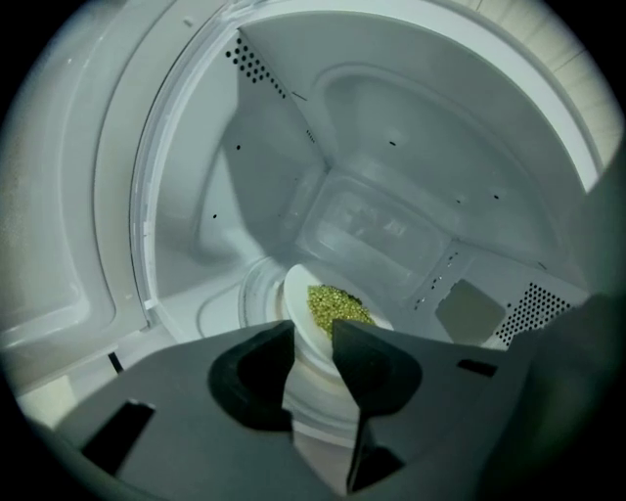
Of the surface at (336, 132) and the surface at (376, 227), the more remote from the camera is the surface at (376, 227).
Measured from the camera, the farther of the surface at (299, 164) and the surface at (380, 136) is the surface at (299, 164).
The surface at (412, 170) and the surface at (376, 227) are 4.9 inches apart.
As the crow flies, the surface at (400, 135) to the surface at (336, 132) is 2.4 inches.
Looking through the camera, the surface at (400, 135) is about 3.9 inches away.
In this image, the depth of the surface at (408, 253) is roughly 9.8 inches.
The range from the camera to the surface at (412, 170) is 5.5 inches.
